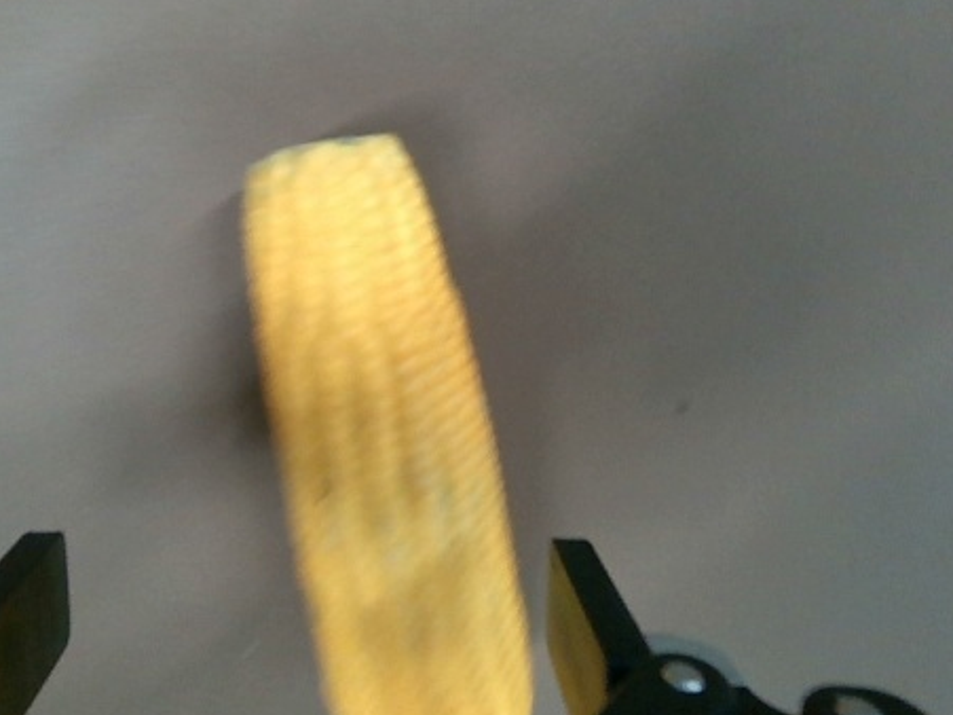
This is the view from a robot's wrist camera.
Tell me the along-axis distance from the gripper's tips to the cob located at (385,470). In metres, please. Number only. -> 0.013
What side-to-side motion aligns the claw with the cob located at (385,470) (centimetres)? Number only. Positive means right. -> 1.5
